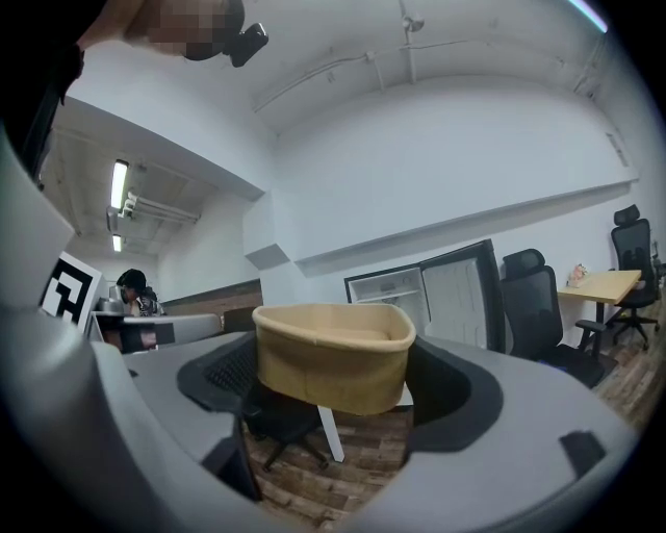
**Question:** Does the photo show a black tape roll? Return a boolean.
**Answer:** false

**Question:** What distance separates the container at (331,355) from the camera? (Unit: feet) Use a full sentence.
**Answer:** Seen from the camera, the container at (331,355) lies at a depth of 0.2 feet.

